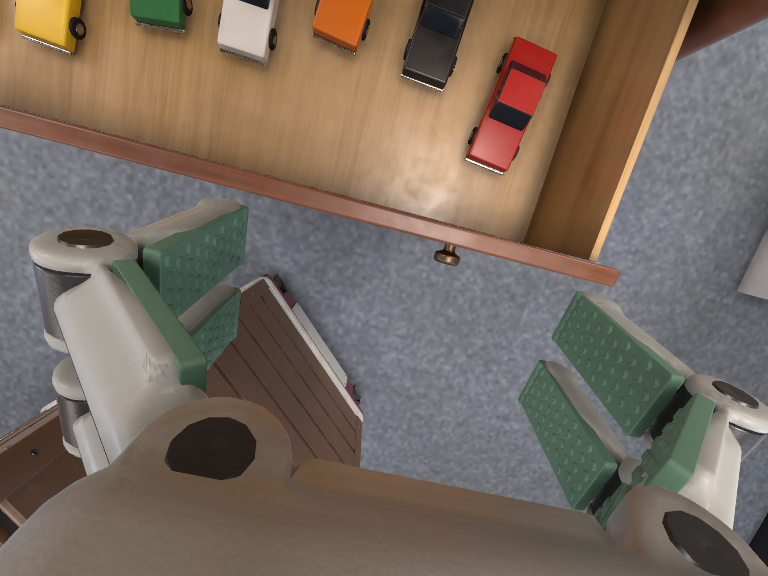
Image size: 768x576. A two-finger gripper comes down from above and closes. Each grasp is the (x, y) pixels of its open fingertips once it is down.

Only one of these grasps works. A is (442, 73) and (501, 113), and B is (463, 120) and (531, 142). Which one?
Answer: B

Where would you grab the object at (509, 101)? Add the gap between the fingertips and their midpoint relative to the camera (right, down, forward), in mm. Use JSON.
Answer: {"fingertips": [[476, 92], [536, 126]], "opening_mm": 85, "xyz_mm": [149, -216, 432]}

